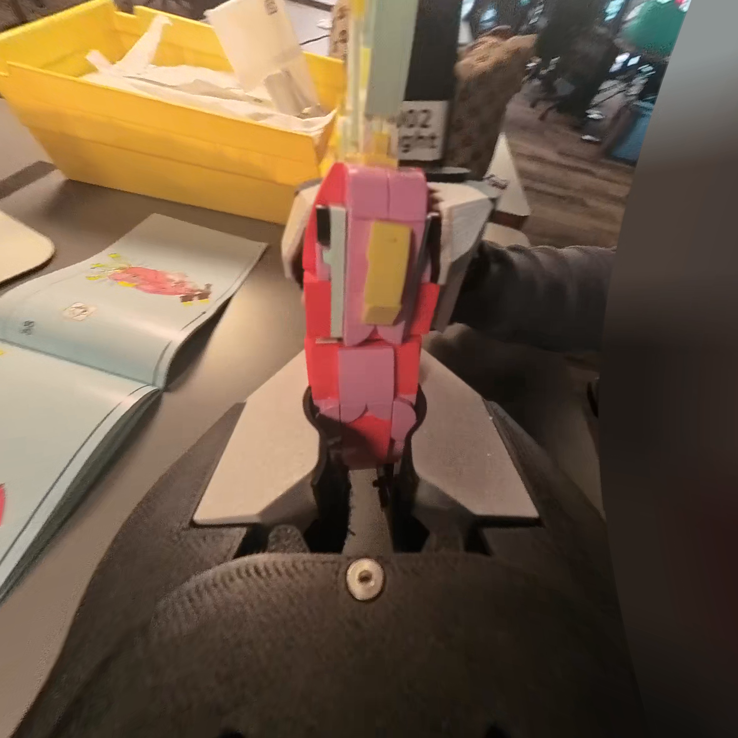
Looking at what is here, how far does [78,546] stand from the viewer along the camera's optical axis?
0.529 feet

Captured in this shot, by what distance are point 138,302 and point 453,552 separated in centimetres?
28.4

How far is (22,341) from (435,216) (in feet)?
0.960

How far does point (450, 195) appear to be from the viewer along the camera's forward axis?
0.122m

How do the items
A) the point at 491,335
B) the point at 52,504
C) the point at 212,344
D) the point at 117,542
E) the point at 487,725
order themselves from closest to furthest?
the point at 487,725 → the point at 117,542 → the point at 52,504 → the point at 212,344 → the point at 491,335

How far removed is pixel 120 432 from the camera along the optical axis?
0.192 meters

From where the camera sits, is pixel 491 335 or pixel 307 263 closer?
pixel 307 263

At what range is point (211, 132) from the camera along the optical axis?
0.896 ft

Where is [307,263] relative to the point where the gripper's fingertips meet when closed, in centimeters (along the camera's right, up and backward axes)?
(-1.6, 1.2, 7.3)

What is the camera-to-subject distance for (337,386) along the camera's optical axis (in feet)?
0.296

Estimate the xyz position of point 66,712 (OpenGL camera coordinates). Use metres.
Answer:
(-0.039, -0.045, -0.040)

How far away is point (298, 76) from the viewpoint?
0.369 metres

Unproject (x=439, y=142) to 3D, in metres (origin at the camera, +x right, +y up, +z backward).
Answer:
(0.042, 0.137, -0.187)

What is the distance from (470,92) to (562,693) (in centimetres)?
56.5

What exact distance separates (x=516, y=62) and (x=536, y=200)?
2.248 meters

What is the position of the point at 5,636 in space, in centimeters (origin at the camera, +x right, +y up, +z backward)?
(-16.3, -12.0, -13.9)

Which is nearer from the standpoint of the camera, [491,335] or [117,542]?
[117,542]

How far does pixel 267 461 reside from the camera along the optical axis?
0.245ft

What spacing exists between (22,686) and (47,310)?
0.212 metres

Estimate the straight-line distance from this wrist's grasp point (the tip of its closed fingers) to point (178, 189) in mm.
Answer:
319

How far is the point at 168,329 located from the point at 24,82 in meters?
0.248

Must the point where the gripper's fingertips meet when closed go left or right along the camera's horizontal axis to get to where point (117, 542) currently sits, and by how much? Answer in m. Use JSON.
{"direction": "left", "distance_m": 0.048}

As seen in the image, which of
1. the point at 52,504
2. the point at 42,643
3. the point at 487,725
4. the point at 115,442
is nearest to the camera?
the point at 487,725

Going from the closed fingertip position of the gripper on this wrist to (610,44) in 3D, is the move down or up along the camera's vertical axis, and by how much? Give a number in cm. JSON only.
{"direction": "up", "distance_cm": 313.5}

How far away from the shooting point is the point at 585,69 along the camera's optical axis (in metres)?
3.221

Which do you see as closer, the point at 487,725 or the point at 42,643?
the point at 487,725

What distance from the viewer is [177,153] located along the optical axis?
0.294 metres
